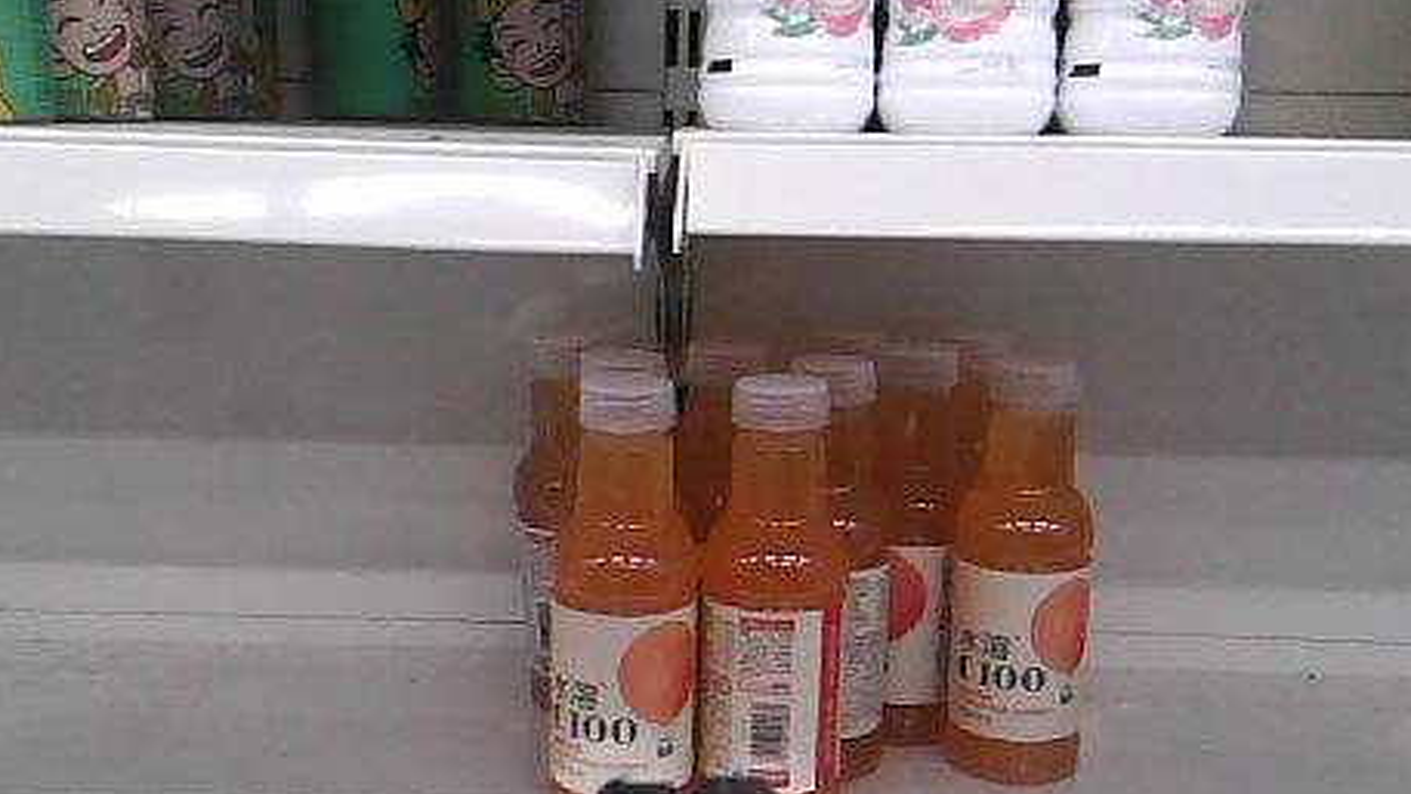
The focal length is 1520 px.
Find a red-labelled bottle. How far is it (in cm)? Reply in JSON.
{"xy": [856, 498], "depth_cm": 68.1}
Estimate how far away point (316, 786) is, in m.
0.700
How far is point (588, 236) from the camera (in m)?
0.466
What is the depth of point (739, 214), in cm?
45.8
